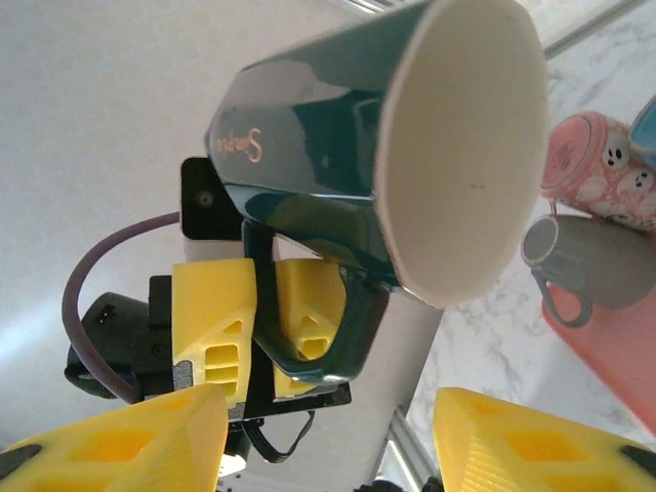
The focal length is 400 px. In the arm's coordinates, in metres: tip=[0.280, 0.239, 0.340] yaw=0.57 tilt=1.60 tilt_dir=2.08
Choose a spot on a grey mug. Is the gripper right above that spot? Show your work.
Grey mug: pixel (584, 261)
Going straight down, the gripper lands: right of the picture
Error right in the picture ≈ 0.016 m (measured parallel to the ground, though from here the point appears left of the landing spot)
Error up in the picture ≈ 0.272 m
Picture right, in the arm's axes = (cos(yaw), sin(yaw)) = (cos(0.57), sin(0.57)) = (0.842, 0.540)
Picture up, in the arm's axes = (-sin(yaw), cos(yaw)) = (-0.540, 0.842)
Move = error right · picture right + error up · picture up = 0.016 · (0.842, 0.540) + 0.272 · (-0.540, 0.842) = (-0.133, 0.238) m
Goal = tip + move = (0.280, 0.239) + (-0.133, 0.238) = (0.147, 0.477) m
Length of the move = √((-0.133)² + 0.238²) = 0.273 m
Lined up (within 0.02 m)? 0.273 ≥ 0.02, so no
